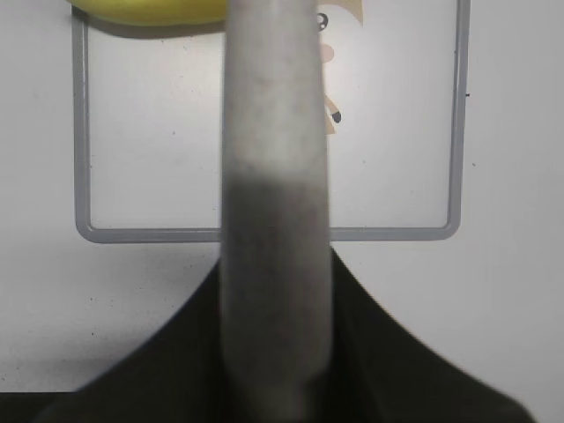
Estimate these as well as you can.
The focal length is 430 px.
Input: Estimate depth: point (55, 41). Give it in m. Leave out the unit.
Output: 0.235
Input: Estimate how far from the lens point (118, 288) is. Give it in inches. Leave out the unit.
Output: 9.8
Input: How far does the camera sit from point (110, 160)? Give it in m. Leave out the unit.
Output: 0.238
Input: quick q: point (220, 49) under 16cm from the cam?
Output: no
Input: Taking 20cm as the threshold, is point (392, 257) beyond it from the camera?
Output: yes
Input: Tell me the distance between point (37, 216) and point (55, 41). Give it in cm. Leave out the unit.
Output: 9.6
